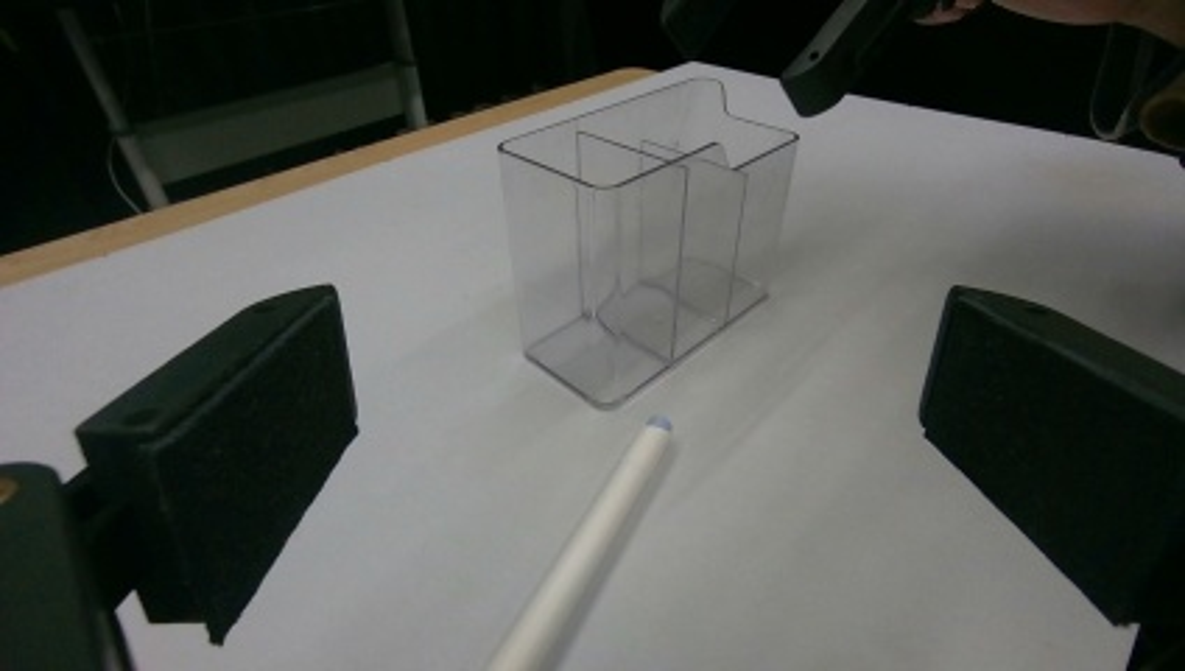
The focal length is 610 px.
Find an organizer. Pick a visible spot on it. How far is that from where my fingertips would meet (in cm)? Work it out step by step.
Where the fingertips would meet: pixel (646, 346), depth ≈ 11.2 cm
Organizer: pixel (646, 185), depth ≈ 21.0 cm
Forward = object depth − fingertip depth = 21.0 − 11.2 = 9.8 cm
Right of the fingertips ≈ 0.9 cm
Down from the fingertips ≈ -5.4 cm
Total distance = √(forward² + right² + down²) = √(9.8² + 0.9² + (-5.4)²) = 11.2 cm
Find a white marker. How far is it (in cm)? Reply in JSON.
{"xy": [529, 647], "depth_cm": 17.3}
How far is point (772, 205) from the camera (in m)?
0.282
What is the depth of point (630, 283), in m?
0.230
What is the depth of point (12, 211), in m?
1.469
